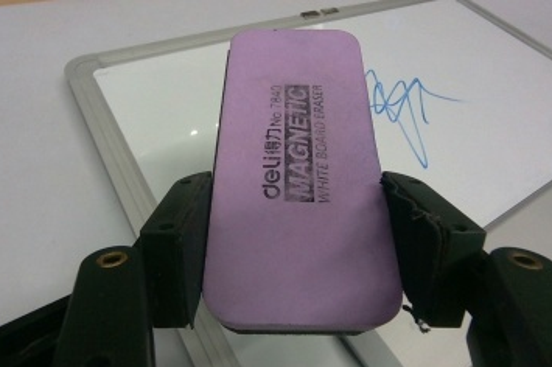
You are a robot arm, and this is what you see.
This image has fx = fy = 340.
Does a 6.9 centimeters opening suffice to grasp the purple eraser across its width?
a: Yes
b: No
a: Yes
How far is the purple eraser from where the picture was taken?
a: 4.4 centimeters
b: 8.4 centimeters
b: 8.4 centimeters
